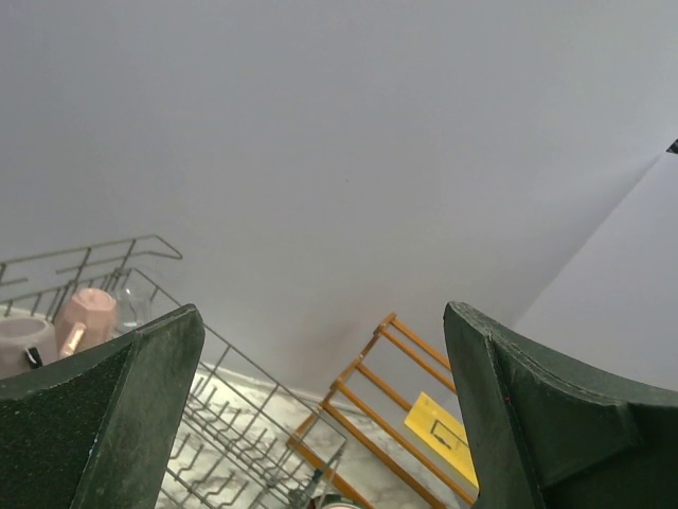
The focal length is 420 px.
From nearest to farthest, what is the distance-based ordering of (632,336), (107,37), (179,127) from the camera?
(107,37) → (179,127) → (632,336)

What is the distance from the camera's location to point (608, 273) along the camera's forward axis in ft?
3.104

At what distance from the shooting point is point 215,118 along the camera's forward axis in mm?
674

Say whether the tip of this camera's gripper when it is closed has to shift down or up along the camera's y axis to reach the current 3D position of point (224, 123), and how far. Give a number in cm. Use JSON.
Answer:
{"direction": "up", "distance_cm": 24.3}

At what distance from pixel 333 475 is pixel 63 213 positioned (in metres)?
0.666

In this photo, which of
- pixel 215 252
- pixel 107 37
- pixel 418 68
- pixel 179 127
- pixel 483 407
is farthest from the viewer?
pixel 215 252

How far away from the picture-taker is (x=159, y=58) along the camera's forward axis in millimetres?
613

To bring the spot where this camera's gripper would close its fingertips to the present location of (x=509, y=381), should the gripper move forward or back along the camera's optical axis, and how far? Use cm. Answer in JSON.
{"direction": "back", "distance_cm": 5.5}

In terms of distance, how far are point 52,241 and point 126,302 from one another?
0.166 m

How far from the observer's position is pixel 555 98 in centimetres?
82.4

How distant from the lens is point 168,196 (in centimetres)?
71.4

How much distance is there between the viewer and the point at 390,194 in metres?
0.828

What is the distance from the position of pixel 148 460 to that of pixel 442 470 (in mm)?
809

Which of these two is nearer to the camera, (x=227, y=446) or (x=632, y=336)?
(x=227, y=446)

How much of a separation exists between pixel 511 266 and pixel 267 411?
66.0 cm

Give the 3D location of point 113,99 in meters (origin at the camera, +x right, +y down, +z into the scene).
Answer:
(-0.347, -0.244, 0.623)

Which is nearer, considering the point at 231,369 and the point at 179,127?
the point at 179,127

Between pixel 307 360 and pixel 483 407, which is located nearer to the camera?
pixel 483 407

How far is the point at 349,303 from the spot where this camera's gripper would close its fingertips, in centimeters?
78.3

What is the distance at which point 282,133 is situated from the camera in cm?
71.5

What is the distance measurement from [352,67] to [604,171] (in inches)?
25.61

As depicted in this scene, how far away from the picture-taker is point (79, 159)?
0.651m

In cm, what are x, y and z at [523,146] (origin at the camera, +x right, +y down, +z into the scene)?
(37.7, -23.6, 86.0)

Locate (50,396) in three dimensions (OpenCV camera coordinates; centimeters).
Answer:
(-5.1, 2.4, 7.2)

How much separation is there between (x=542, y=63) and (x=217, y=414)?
916 millimetres

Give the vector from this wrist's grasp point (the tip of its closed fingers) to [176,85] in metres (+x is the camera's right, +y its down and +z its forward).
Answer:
(-0.250, -0.288, 0.487)

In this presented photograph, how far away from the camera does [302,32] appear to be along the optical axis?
2.124ft
